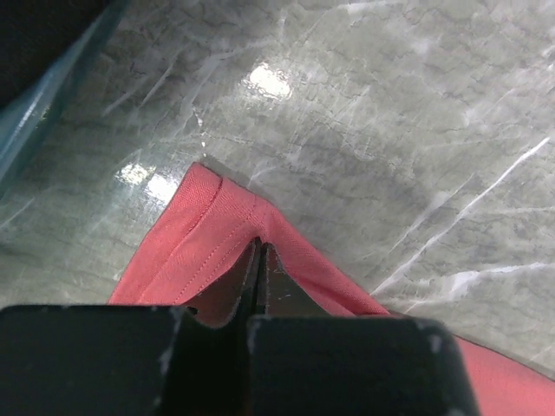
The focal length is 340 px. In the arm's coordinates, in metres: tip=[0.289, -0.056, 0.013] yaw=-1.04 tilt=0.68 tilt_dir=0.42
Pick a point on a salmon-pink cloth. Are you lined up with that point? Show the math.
Salmon-pink cloth: pixel (211, 218)
Spot straight below the gripper: (262, 246)
Error right in the image ≈ -0.022 m
Error up in the image ≈ 0.014 m
Image right, in the arm's axes = (cos(yaw), sin(yaw)) = (cos(-1.04), sin(-1.04)) = (0.506, -0.862)
Image up, in the arm's axes = (-sin(yaw), cos(yaw)) = (0.862, 0.506)
Move = error right * image right + error up * image up = -0.022 * (0.506, -0.862) + 0.014 * (0.862, 0.506) = (0.001, 0.026) m
Target = tip + move = (0.289, -0.056) + (0.001, 0.026) = (0.290, -0.030) m
Distance to move = sqrt(0.001^2 + 0.026^2) = 0.026 m
Lined up (within 0.02 m)? 0.026 >= 0.02, so no
